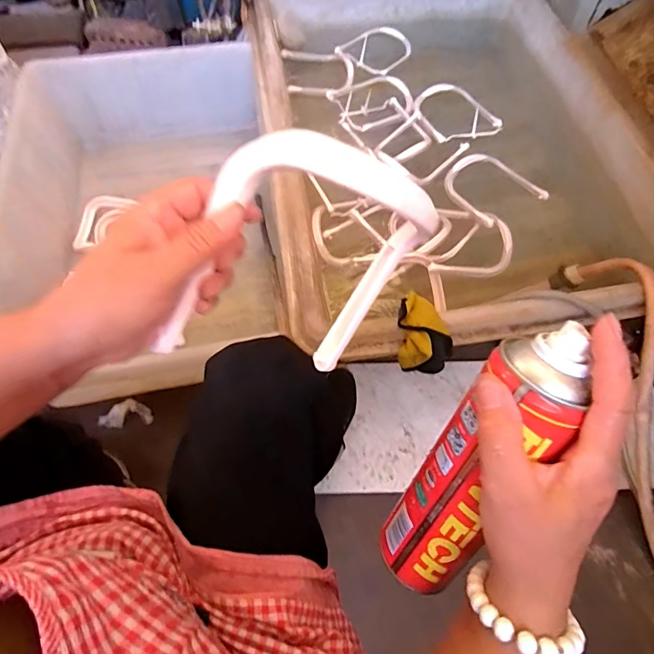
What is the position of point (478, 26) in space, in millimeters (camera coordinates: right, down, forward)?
(446, -879, 1195)

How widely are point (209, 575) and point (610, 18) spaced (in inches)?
55.32

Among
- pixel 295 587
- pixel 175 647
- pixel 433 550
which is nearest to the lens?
pixel 175 647

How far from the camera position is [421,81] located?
3.944 ft

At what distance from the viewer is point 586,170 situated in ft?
3.088

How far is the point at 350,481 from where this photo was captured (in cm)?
83.0

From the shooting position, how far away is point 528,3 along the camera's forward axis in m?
1.159

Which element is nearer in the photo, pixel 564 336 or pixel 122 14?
pixel 564 336

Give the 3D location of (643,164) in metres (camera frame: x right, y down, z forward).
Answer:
(0.681, -0.350, 0.859)

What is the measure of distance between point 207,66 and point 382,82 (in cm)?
48.0

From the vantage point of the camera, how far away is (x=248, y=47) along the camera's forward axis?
113.5 centimetres

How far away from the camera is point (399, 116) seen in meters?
1.070

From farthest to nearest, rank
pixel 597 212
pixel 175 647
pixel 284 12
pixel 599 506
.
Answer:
pixel 284 12, pixel 597 212, pixel 175 647, pixel 599 506

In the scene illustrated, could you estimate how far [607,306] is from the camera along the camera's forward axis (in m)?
0.710

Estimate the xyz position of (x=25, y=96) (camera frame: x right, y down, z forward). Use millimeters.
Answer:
(-729, -561, 1065)

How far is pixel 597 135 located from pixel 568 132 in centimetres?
7.7

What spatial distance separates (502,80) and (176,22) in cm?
105.2

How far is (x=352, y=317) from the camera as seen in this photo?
1.268 ft

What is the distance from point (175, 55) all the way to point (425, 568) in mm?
1310

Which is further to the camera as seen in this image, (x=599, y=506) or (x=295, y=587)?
(x=295, y=587)

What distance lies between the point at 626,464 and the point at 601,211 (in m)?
0.548

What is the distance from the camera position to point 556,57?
42.44 inches

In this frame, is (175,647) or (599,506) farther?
(175,647)
